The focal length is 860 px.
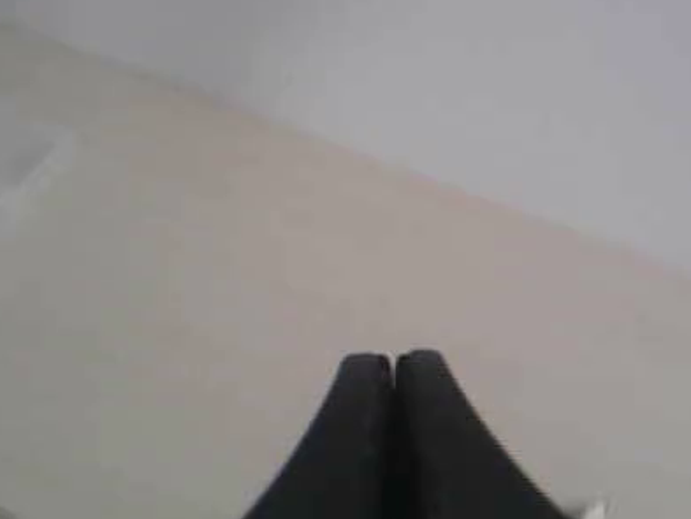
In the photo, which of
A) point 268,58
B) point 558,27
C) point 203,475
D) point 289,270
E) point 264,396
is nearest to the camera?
point 203,475

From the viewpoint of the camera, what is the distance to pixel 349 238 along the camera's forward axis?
2.023 ft

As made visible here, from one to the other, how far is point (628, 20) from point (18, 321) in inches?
17.81

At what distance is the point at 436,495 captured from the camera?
83mm

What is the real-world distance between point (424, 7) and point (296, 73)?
4.77 inches

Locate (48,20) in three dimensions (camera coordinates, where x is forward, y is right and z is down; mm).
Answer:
(726, -249, -201)

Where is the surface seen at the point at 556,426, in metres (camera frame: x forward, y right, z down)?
(0.502, 0.120, 0.094)

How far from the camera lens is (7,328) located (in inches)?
17.19

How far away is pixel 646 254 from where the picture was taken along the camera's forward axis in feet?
2.310

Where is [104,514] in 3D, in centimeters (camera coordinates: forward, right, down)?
(36.5, -9.6, 10.1)

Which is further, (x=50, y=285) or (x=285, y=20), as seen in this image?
(x=285, y=20)

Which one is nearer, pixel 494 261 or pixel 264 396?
pixel 264 396

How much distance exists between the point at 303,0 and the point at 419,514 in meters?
0.623

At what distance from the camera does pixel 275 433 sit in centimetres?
43.1

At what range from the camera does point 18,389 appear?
40.6cm

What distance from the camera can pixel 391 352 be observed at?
515mm

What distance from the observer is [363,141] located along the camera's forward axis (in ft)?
2.346

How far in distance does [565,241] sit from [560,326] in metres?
0.139

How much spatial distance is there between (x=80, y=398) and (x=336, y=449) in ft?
1.132

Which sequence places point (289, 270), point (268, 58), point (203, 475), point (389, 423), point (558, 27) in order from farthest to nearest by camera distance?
point (268, 58) > point (558, 27) > point (289, 270) > point (203, 475) > point (389, 423)

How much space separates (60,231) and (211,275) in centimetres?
9.1

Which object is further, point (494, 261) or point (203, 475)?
point (494, 261)

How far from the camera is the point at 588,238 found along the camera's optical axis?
0.708m
